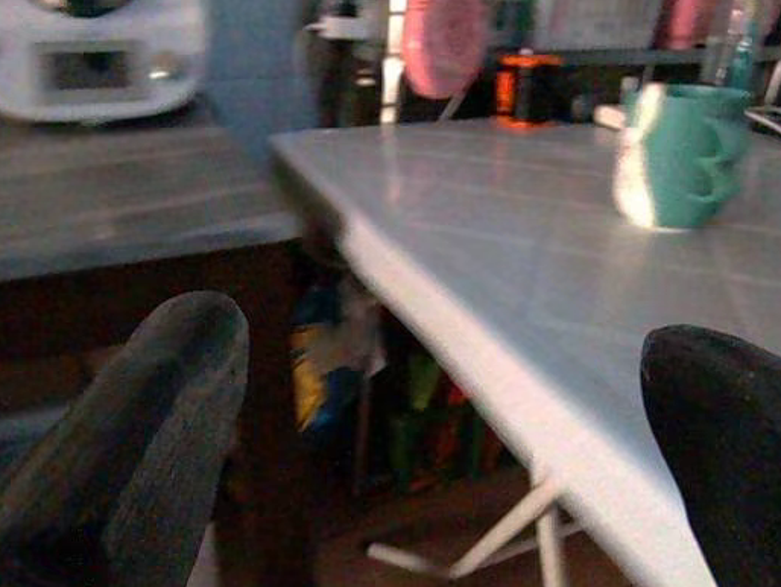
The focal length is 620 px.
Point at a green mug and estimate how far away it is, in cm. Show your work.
Pixel: (682, 155)
Edges: (619, 152), (741, 162)
Size in pixels = √((741 − 619)² + (162 − 152)²) = 122 px
True size ≈ 7.7 cm
Depth = focal length × true size ÷ size in pixels = 620 × 7.7 ÷ 122 = 39.1 cm
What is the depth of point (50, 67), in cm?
71.9
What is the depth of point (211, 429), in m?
0.08
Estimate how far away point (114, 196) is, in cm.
52.1
